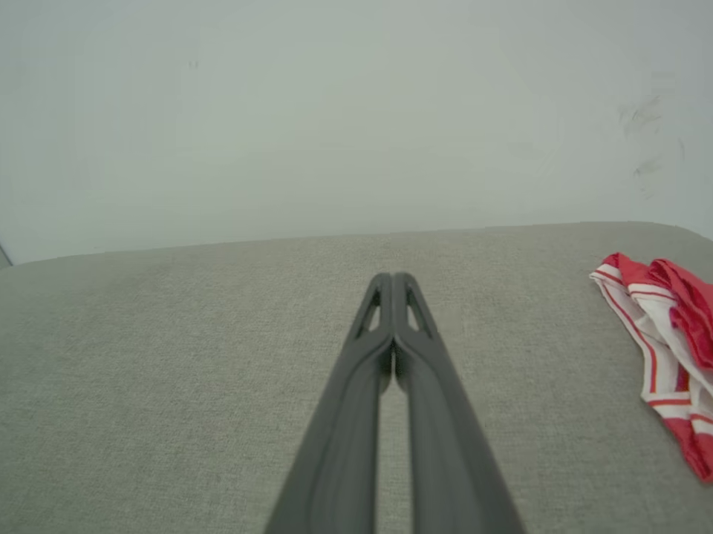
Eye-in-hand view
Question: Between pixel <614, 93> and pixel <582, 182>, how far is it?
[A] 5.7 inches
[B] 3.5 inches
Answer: A

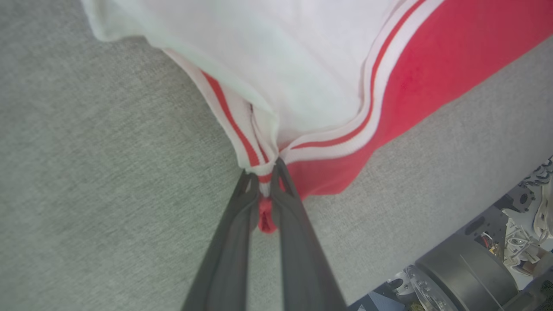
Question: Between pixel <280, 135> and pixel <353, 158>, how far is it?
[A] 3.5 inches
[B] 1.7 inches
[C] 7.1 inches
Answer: B

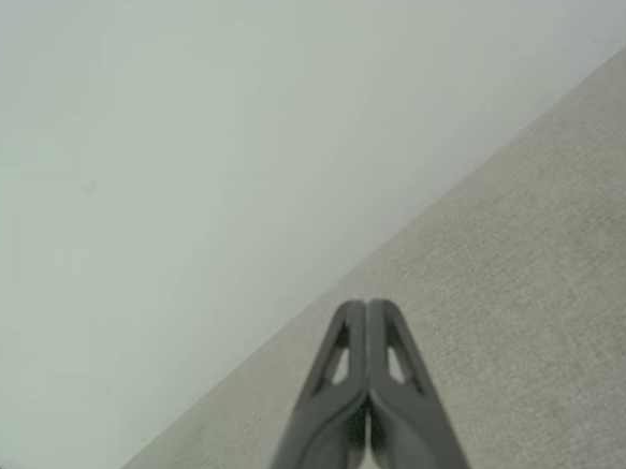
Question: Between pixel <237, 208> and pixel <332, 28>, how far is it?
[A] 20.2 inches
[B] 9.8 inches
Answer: B

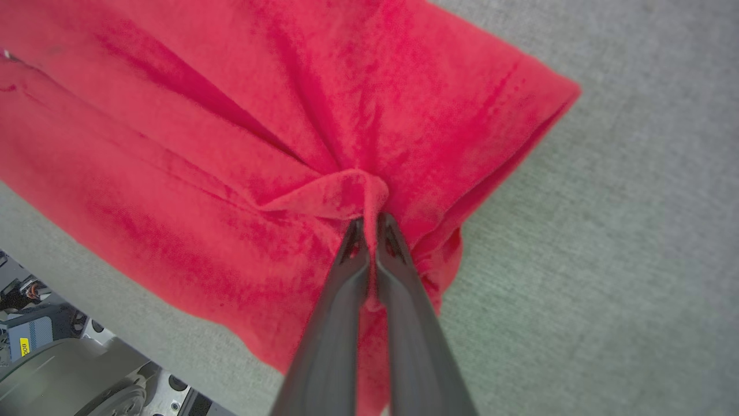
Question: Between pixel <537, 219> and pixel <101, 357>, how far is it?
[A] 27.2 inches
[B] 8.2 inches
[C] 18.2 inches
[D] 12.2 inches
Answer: C

